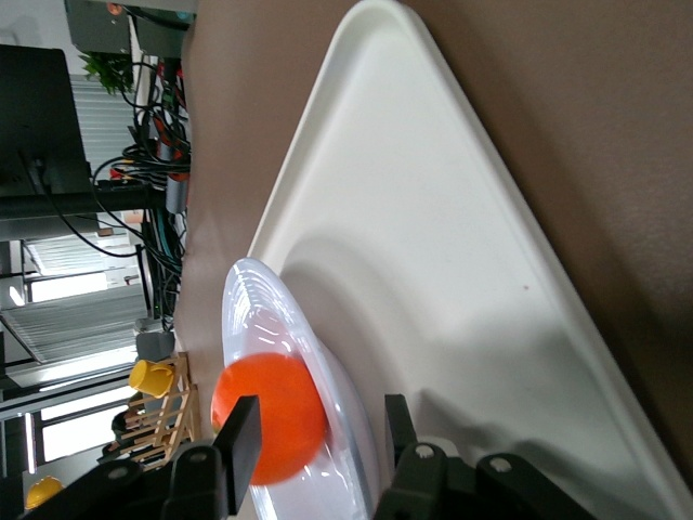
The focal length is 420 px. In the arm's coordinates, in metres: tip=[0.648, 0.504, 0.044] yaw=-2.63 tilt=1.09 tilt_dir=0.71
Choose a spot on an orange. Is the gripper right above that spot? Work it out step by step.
Orange: at (271, 417)
Going straight down, the gripper lands at: (338, 408)
Error right in the picture ≈ -0.036 m
Error up in the picture ≈ -0.021 m
Picture right, in the arm's axes = (cos(yaw), sin(yaw)) = (cos(-2.63), sin(-2.63)) = (-0.872, -0.490)
Picture up, in the arm's axes = (-sin(yaw), cos(yaw)) = (0.490, -0.872)
Move = error right × picture right + error up × picture up = -0.036 × (-0.872, -0.490) + (-0.021) × (0.490, -0.872) = (0.021, 0.036) m
New position = tip + move = (0.648, 0.504) + (0.021, 0.036) = (0.669, 0.540) m
Length of the move = √(0.021² + 0.036²) = 0.042 m
Lined up (within 0.02 m)? 0.042 ≥ 0.02, so no
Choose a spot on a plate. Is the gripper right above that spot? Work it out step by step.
Plate: at (255, 325)
Going straight down, the gripper lands at: (338, 408)
Error right in the picture ≈ -0.114 m
Error up in the picture ≈ -0.011 m, ignoring height (the point only appears above the landing spot because of the viewpoint)
Picture right, in the arm's axes = (cos(yaw), sin(yaw)) = (cos(-2.63), sin(-2.63)) = (-0.872, -0.490)
Picture up, in the arm's axes = (-sin(yaw), cos(yaw)) = (0.490, -0.872)
Move = error right × picture right + error up × picture up = -0.114 × (-0.872, -0.490) + (-0.011) × (0.490, -0.872) = (0.094, 0.065) m
New position = tip + move = (0.648, 0.504) + (0.094, 0.065) = (0.742, 0.569) m
Length of the move = √(0.094² + 0.065²) = 0.114 m
Lined up (within 0.02 m)? 0.114 ≥ 0.02, so no
